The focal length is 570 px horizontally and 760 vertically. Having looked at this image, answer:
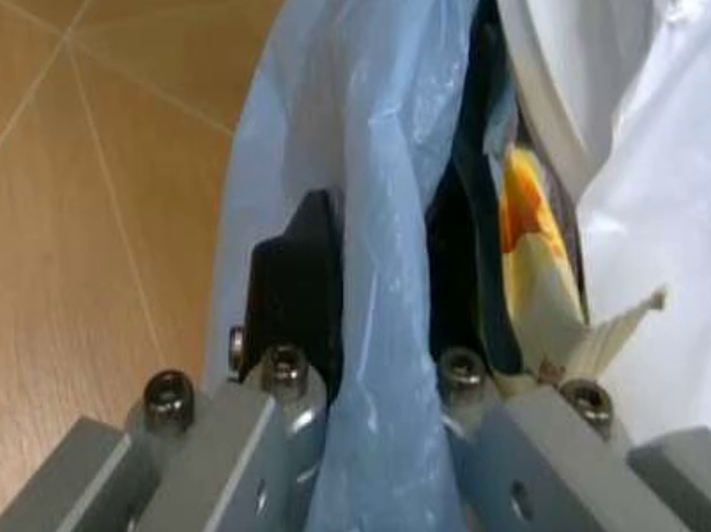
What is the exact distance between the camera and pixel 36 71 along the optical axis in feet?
1.21

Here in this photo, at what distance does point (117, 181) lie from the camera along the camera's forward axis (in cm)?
36.7

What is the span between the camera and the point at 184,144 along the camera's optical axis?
0.39 metres

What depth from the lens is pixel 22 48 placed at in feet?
1.21

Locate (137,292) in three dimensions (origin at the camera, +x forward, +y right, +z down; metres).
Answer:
(0.349, -0.137, 0.013)

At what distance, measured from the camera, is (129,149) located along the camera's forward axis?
37.6 centimetres

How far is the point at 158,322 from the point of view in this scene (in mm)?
348

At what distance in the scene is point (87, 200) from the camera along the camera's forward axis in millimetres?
354

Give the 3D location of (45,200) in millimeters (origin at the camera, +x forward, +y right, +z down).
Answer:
(343, -197, -31)

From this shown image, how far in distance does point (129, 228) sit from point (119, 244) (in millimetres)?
11

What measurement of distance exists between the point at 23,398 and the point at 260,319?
267 mm

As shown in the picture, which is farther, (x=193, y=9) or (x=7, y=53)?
(x=193, y=9)

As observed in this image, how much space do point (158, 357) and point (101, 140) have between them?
12.2 cm

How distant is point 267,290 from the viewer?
10.4 centimetres

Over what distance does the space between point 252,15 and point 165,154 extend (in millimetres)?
125

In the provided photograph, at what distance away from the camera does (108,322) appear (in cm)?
33.5

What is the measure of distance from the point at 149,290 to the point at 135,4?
0.579ft

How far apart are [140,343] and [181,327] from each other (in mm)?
27

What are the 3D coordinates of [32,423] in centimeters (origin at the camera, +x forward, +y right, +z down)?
(30.1, -17.8, 6.5)

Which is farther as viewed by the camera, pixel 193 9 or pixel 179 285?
pixel 193 9
